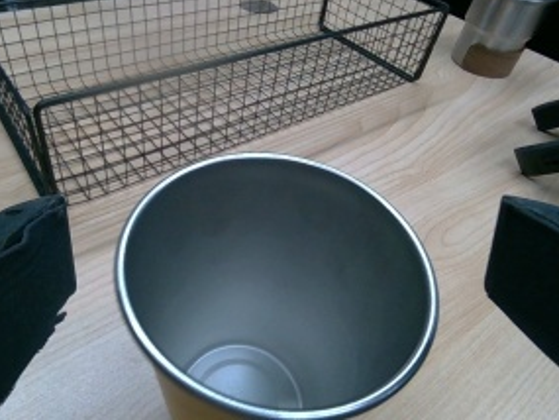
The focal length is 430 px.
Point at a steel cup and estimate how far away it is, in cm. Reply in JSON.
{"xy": [277, 281], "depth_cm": 17.6}
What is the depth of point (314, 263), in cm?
16.3
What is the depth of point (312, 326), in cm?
17.3
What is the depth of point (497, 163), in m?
0.349
